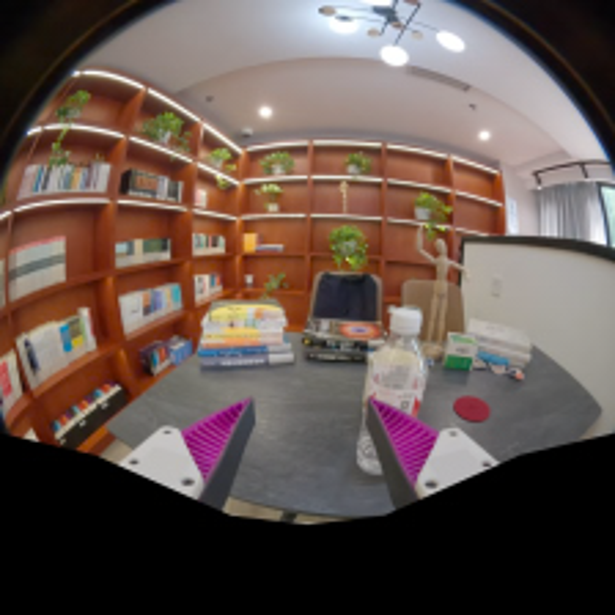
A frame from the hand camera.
Q: Checking: how far is the spot at [223, 366] from my camera right now? In m, please. Answer in JSON.
A: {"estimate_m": 0.54}
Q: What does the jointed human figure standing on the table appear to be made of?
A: The figure appears to be made of wood.
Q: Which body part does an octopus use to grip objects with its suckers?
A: An octopus uses its arms, which are lined with suckers, to grip objects.
Q: What's the camera depth reading for the spot at [193, 435]? In m, please. Answer in JSON.
A: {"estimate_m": 0.10}
Q: Who's farther from the camera here, the spot at [339, 253] or the grey table at [303, 407]? Answer in JSON.
A: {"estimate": "spot at [339, 253]"}
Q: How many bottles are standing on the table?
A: One bottle.
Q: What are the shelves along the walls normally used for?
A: They are normally used for storing and displaying books and other items.
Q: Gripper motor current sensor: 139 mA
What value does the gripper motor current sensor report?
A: 139 mA
